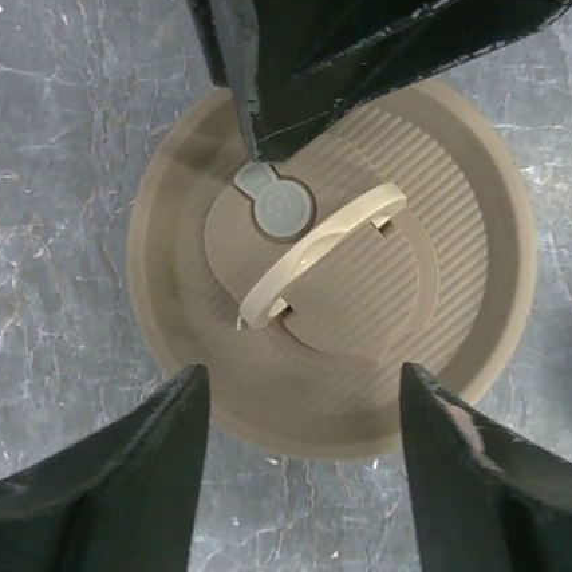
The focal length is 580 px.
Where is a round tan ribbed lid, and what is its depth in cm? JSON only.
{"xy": [331, 264], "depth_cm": 16.1}
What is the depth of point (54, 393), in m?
0.239
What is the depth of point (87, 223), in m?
0.231
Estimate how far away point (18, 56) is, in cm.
22.8
